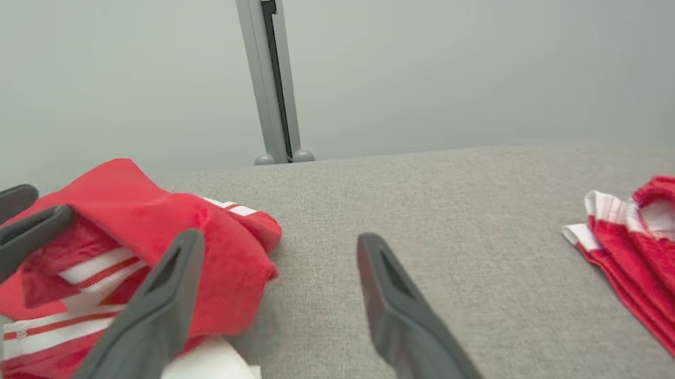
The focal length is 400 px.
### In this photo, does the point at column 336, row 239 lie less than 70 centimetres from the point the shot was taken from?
Yes

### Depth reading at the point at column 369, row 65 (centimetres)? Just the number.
64.4

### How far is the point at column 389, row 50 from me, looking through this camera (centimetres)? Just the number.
63.3

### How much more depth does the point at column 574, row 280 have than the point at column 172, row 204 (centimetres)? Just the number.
7.0

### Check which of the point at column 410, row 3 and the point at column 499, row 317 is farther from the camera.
point at column 410, row 3

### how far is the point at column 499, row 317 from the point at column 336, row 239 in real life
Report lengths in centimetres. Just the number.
11.2

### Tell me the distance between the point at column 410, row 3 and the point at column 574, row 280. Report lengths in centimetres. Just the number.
48.7

